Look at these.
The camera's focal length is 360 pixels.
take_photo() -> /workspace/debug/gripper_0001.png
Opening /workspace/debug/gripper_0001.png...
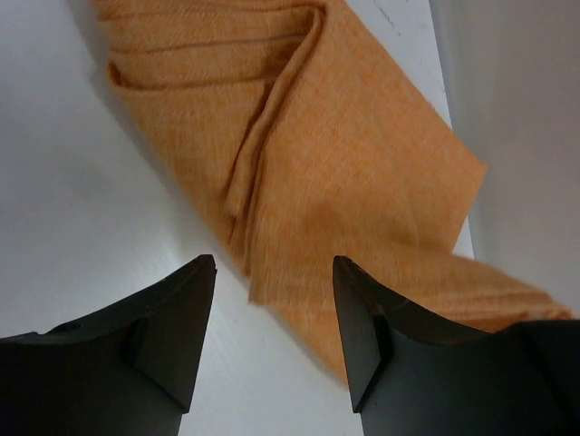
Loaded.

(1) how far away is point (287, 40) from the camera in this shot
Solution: 8.7 in
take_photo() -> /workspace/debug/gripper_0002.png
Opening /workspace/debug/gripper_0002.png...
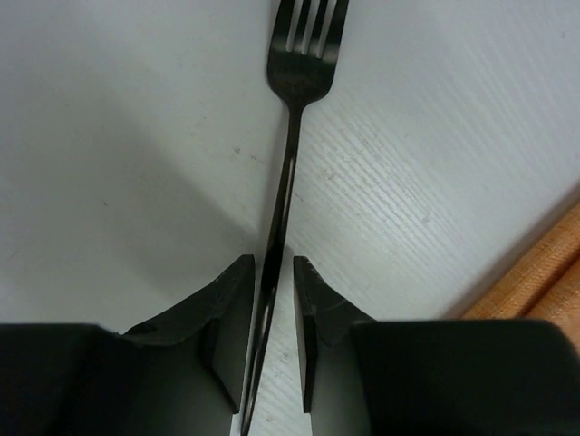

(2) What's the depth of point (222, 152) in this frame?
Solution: 5.5 in
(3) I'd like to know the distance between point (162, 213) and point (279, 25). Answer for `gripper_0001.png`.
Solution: 5.3 in
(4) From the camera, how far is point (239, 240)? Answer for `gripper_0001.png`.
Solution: 7.9 in
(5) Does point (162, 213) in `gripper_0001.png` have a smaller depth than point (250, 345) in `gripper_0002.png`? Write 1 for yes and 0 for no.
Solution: 0
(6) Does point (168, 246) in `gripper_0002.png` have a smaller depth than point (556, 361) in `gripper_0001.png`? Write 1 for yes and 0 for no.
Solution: 0
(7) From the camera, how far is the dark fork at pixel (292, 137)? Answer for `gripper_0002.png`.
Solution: 5.5 in
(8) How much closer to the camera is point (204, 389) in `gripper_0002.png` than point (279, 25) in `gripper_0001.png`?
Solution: 6.3 in
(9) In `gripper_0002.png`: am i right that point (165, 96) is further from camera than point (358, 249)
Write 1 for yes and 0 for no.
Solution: 0
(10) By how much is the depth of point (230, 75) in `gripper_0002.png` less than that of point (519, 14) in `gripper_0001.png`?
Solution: 7.3 in
